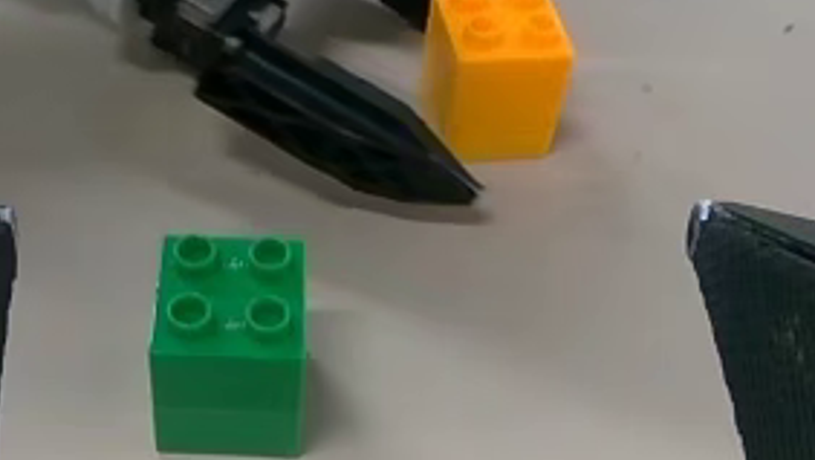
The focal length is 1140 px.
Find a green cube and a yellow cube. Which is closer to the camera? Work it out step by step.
Green cube: pixel (232, 290), depth ≈ 21.4 cm
Yellow cube: pixel (501, 53), depth ≈ 27.6 cm
Comparison: 21.4 < 27.6
Answer: green cube
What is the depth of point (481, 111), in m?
0.28
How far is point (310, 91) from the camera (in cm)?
27.4
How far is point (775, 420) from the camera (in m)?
0.09
